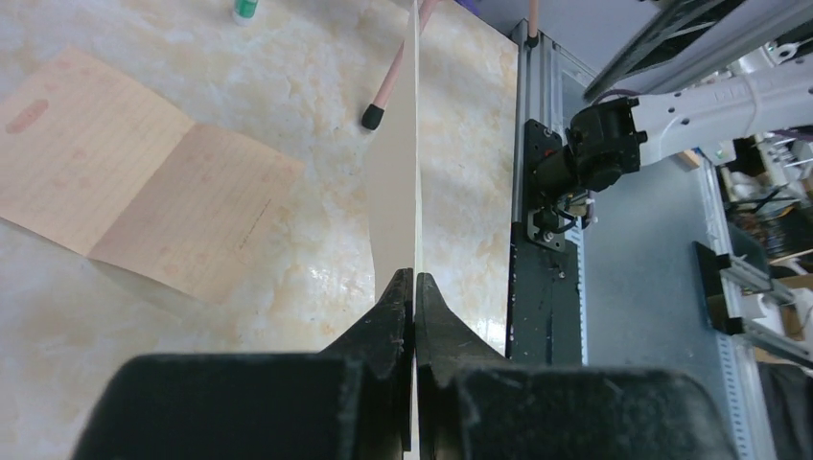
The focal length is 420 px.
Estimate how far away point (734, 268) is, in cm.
77.5
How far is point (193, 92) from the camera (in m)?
0.37
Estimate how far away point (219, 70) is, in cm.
38.8
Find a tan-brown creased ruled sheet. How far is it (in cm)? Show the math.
Pixel: (148, 189)
Edges: (90, 257), (169, 102)
Span in the image = sqrt((169 - 90)^2 + (257 - 102)^2) = 174 px
Real span ≈ 14.1 cm
Distance from the camera = focal length * real span / span in the image = 420 * 14.1 / 174 = 34.0 cm
